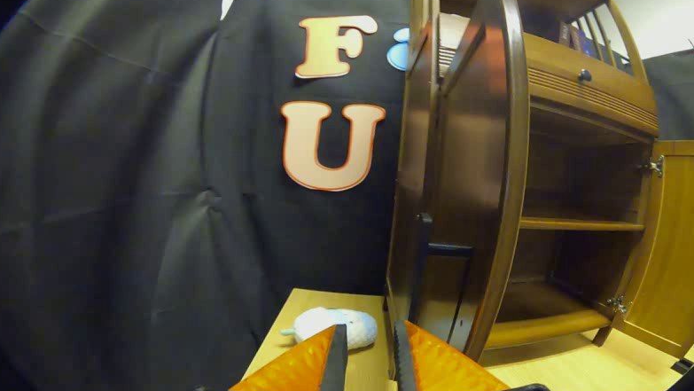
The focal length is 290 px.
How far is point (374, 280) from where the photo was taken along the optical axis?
0.937 metres

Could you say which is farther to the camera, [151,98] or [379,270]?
[379,270]

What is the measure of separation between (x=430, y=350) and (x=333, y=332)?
50mm

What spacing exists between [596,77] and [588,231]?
50.5 cm

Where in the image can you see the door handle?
(437, 272)

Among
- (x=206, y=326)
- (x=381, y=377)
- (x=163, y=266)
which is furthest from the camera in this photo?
(x=206, y=326)

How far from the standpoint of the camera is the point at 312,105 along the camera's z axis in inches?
34.28

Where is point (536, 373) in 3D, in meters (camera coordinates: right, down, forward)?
(0.393, 0.439, 0.385)

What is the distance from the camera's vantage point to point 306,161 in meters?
0.888

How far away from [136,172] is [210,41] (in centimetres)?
61.4

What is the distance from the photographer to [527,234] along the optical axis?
719 millimetres

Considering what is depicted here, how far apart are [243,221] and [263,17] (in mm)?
889

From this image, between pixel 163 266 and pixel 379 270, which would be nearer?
pixel 163 266

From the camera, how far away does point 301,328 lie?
0.525 meters

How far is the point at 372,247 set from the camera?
91.8 centimetres

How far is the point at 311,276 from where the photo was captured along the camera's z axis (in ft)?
3.118

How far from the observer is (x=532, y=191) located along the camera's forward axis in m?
0.719

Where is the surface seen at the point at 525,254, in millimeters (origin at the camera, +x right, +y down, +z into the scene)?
(541, 210, 725)
